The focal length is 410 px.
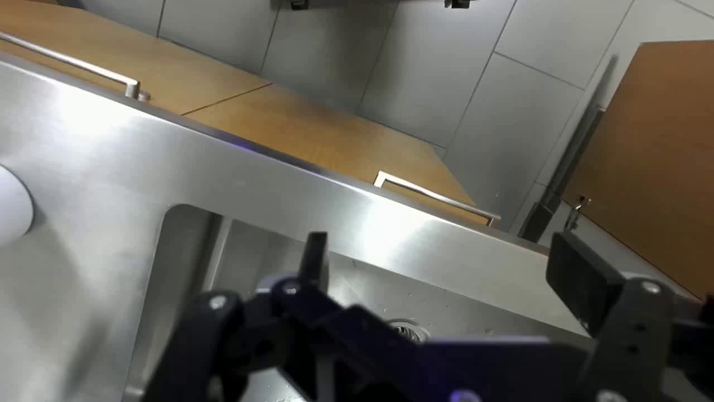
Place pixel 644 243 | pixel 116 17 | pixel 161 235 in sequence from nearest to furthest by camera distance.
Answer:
pixel 161 235, pixel 644 243, pixel 116 17

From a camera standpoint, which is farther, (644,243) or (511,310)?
(644,243)

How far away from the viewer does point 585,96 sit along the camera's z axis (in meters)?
1.215

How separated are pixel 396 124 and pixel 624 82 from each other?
0.616 metres

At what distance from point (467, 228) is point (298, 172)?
0.183 metres

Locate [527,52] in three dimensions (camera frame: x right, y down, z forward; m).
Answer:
(0.477, -0.429, 1.173)

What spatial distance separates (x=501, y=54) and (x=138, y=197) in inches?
42.58

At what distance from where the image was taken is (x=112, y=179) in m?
0.385

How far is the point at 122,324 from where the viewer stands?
1.439 ft

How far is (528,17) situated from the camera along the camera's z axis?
3.744ft

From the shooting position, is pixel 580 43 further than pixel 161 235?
Yes

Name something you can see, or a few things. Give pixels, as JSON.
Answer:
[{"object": "cupboard fronts", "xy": [323, 133]}, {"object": "sink", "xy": [183, 240]}]

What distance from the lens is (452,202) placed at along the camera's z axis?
51.0 centimetres

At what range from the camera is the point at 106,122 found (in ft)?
1.207

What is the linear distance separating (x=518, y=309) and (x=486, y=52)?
920 millimetres

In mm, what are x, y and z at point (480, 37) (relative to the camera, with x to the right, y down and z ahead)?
(338, -466, 1159)

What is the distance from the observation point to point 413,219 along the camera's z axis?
41.8 cm

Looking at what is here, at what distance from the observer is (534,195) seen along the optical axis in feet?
4.321
